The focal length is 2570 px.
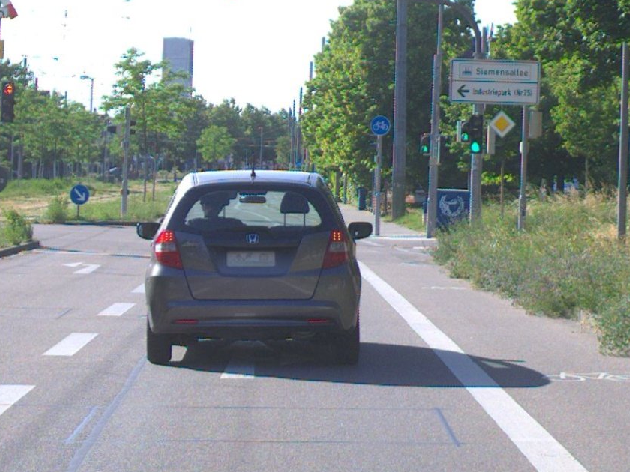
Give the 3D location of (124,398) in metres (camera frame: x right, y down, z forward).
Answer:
(-1.26, 1.07, 17.01)

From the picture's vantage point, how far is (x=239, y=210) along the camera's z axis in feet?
68.4

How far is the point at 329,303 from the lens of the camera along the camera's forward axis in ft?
62.3

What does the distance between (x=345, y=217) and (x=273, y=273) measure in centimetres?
68

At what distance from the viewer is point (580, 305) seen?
27624 mm

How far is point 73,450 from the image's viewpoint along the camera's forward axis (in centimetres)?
1373

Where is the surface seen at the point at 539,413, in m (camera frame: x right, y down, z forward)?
(1.41, 1.11, 16.16)

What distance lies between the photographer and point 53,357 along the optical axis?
20.5 meters

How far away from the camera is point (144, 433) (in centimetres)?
1475

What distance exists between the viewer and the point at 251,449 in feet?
45.5

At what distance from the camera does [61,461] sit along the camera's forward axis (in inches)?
525

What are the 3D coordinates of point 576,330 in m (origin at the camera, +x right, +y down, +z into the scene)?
(2.57, 0.93, 25.33)

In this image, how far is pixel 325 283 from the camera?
19.0 m
